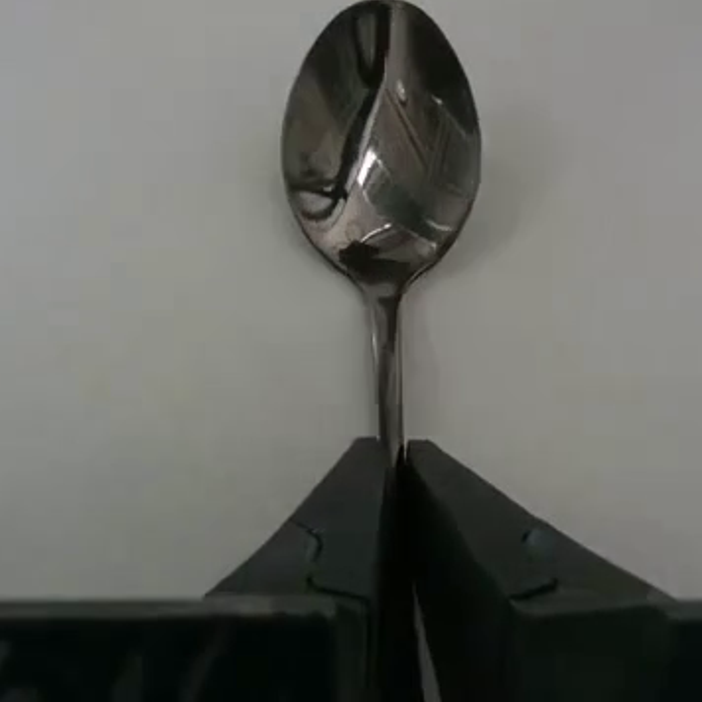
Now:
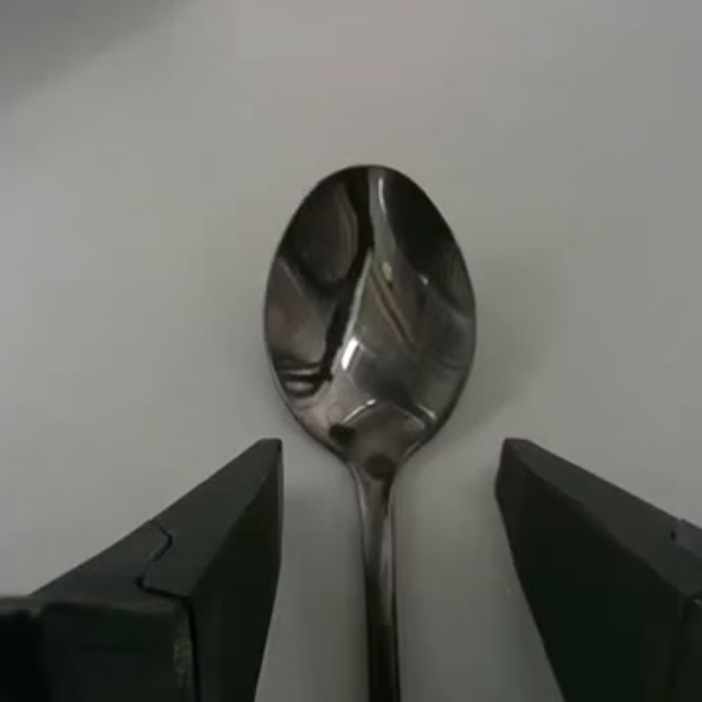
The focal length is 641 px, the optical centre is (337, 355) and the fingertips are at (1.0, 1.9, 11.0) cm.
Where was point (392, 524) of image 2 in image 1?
[398, 343]
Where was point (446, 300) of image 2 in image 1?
[457, 120]
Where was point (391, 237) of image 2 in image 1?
[406, 59]
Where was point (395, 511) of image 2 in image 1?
[401, 334]
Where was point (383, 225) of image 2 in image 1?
[400, 47]
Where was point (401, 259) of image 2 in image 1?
[414, 79]
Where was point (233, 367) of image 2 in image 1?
[245, 186]
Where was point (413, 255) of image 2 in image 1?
[426, 78]
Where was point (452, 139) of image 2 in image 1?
out of view
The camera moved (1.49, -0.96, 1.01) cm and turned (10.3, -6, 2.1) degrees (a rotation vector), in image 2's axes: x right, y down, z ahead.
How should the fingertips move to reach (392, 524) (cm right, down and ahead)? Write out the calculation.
Same point in image 1: (398, 343)
Lens distortion: small
Corrected for the turn = (398, 343) rotated by (-10.3, 6, -2.1) degrees = (470, 456)
Disparity in x = 470 - 392 = 78 px
Pixels from centre = 470 - 337 = 133 px
Depth = (focal length * move right - pixels from centre * move ahead) / disparity = (641 * 1.49 - 133 * 1.01) / 78 = (955.09 - 134.33) / 78 = 820.76 / 78 = 10.5 cm
Right of the camera = (x - centre x) * depth / focal length = (392 - 337) * 10.5 / 641 = 0.9 cm
Down from the camera = (y - centre y) * depth / focal length = (524 - 355) * 10.5 / 641 = 2.8 cm
Offset = (right, down, depth) - fingertips = (0.9, 2.8, 10.5) - (1.0, 1.9, 11.0) = (-0.1, 0.9, -0.5) cm
Between the fingers? yes
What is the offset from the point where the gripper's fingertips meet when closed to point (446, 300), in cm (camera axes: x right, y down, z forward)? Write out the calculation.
Same point in image 1: (457, 120)
Lens distortion: small
Corrected for the turn = (457, 120) rotated by (-10.3, 6, -2.1) degrees = (514, 235)
Disparity in x = 514 - 446 = 68 px
Pixels from centre = 514 - 337 = 177 px
Depth = (focal length * move right - pixels from centre * move ahead) / disparity = (641 * 1.49 - 177 * 1.01) / 68 = (955.09 - 178.77) / 68 = 776.32 / 68 = 11.4 cm
Right of the camera = (x - centre x) * depth / focal length = (446 - 337) * 11.4 / 641 = 1.9 cm
Down from the camera = (y - centre y) * depth / focal length = (300 - 355) * 11.4 / 641 = -1.0 cm
Offset = (right, down, depth) - fingertips = (1.9, -1.0, 11.4) - (1.0, 1.9, 11.0) = (0.9, -2.9, 0.4) cm
Between the fingers? no
